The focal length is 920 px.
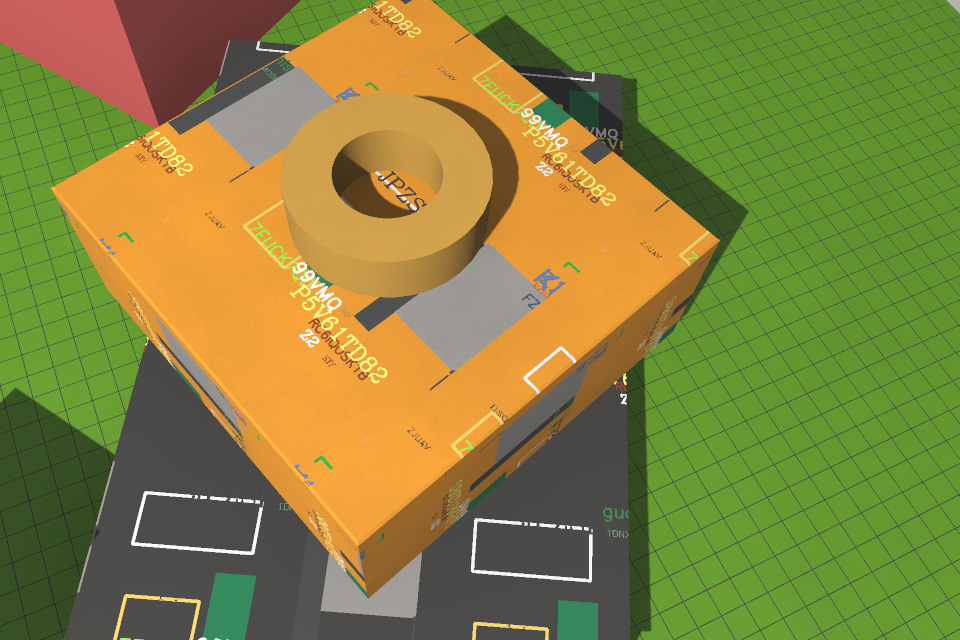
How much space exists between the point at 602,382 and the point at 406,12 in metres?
0.15

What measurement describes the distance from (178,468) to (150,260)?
0.242ft

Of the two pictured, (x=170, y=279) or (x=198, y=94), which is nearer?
(x=170, y=279)

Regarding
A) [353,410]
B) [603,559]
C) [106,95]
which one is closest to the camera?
[353,410]

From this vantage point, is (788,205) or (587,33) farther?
(587,33)

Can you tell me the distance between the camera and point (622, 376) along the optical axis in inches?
12.92

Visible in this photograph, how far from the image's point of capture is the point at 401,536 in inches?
10.18

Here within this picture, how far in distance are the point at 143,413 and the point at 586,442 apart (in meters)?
0.15

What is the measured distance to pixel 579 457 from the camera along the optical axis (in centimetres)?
31.2

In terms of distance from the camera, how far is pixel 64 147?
0.40m

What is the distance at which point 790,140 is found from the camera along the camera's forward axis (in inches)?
16.71

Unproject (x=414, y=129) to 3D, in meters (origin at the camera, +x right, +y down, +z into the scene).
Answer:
(-0.019, -0.057, 0.274)

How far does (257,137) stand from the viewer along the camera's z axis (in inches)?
11.55

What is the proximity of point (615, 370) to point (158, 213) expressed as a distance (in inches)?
6.08

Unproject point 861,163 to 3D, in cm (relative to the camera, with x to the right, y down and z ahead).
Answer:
(17.4, -7.1, 42.0)

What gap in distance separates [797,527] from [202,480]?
209 millimetres

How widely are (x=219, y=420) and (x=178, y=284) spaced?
0.196 feet

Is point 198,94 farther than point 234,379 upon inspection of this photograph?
Yes

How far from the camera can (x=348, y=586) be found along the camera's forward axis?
0.940 feet

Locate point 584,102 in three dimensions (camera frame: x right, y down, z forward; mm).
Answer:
(44, -92, 390)

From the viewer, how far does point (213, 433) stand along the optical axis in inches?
12.13

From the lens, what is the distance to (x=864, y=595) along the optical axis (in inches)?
12.74

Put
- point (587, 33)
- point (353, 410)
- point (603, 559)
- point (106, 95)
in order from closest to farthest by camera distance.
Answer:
point (353, 410)
point (603, 559)
point (106, 95)
point (587, 33)
